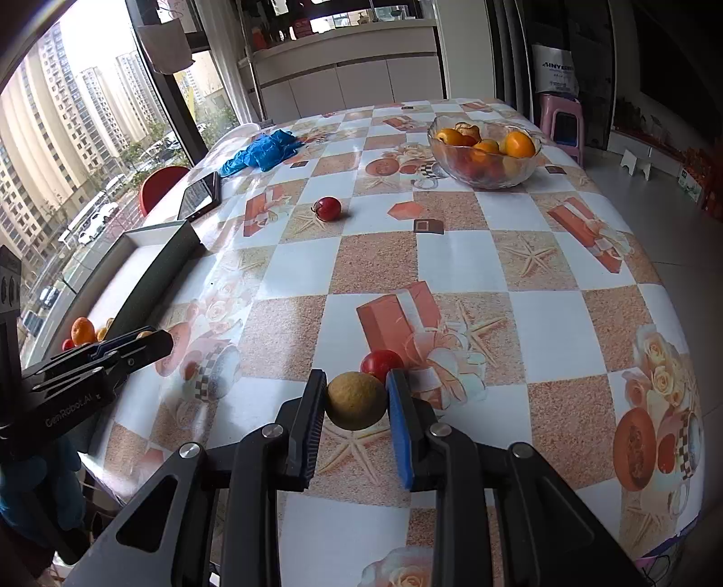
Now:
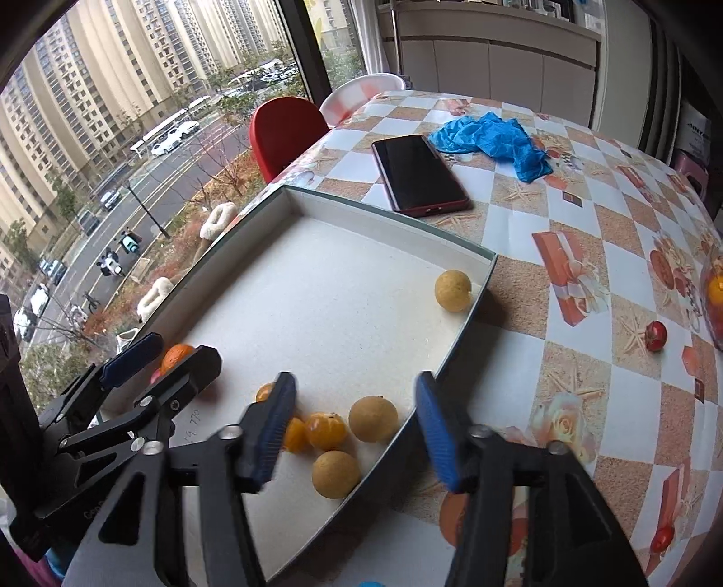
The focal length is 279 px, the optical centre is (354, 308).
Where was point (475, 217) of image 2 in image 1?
[219, 208]
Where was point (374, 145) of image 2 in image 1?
[186, 189]
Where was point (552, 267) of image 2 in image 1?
[250, 212]
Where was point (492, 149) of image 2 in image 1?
[249, 160]
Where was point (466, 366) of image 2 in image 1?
[180, 280]
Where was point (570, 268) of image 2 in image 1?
[265, 206]
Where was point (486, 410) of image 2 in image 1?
[183, 296]
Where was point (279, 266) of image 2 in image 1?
[123, 273]
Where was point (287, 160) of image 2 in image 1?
hidden
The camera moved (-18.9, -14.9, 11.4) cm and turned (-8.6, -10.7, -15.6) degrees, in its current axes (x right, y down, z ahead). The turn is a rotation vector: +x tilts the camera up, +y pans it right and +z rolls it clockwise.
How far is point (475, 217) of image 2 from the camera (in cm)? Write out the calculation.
Same point in image 1: (219, 208)
Lens distortion: too large to triangulate
Depth ≈ 22.8 cm
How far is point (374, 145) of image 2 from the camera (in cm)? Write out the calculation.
Same point in image 1: (186, 189)
Lens distortion: too large to triangulate
Depth ≈ 31.7 cm
